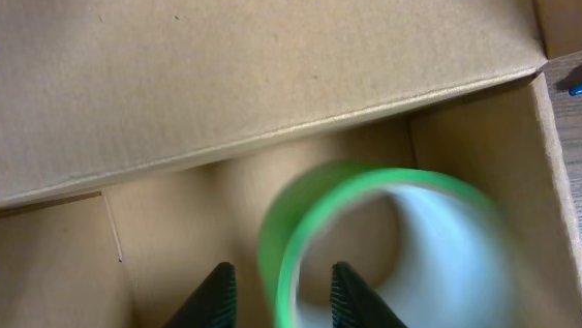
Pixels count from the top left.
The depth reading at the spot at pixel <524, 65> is 92 millimeters.
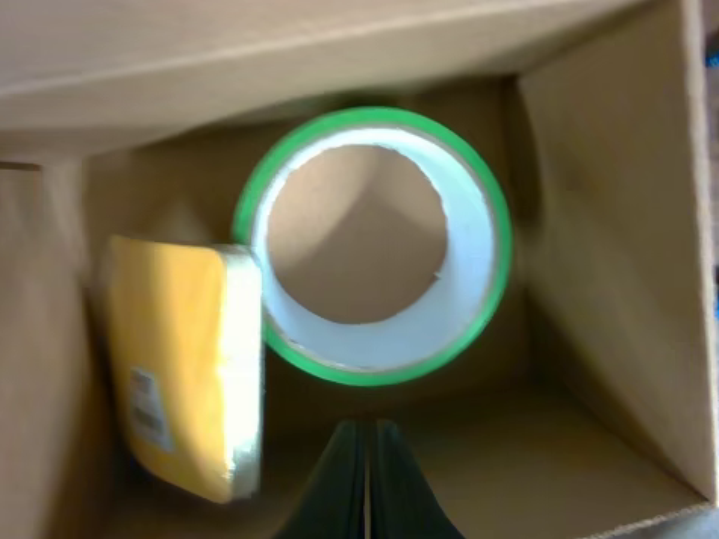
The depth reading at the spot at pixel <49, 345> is 160 millimeters.
